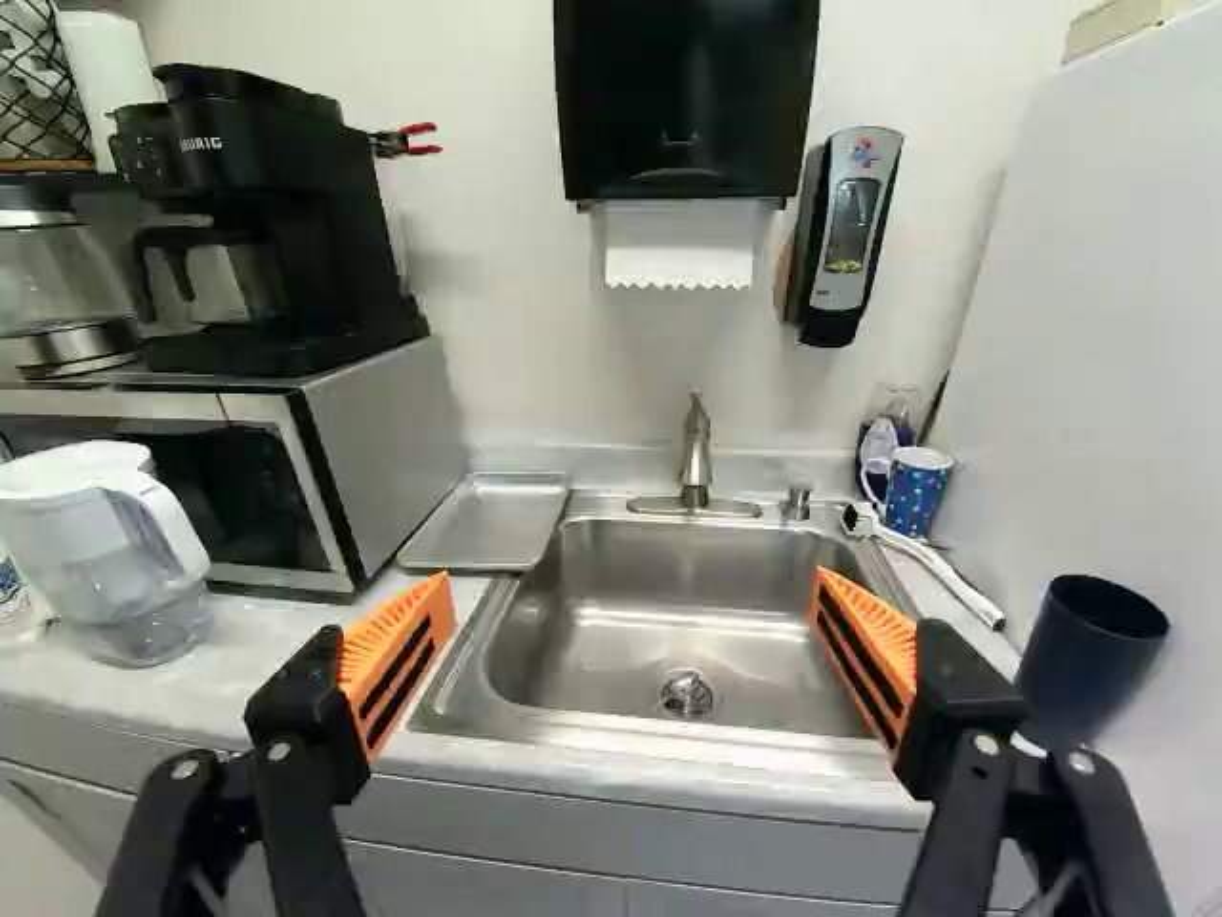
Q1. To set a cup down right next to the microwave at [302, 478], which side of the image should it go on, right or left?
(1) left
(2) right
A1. (1)

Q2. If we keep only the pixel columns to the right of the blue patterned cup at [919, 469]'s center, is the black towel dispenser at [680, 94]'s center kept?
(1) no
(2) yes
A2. (1)

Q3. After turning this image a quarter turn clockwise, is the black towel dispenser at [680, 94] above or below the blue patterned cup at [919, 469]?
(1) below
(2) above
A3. (2)

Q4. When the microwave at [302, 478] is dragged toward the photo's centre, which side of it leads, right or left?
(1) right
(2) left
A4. (1)

